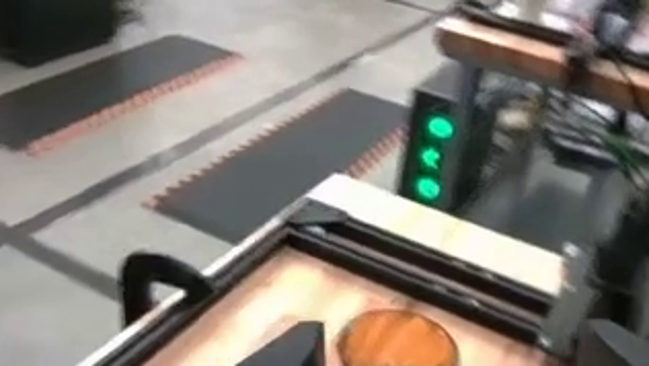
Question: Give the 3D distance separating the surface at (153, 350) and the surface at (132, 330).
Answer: approx. 0.03 meters

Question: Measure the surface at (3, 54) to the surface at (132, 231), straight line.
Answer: approx. 1.72 meters

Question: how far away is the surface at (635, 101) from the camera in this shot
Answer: approx. 1.49 meters

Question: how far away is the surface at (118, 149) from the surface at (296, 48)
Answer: approx. 1.60 meters

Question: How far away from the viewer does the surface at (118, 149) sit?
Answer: approx. 2.83 meters

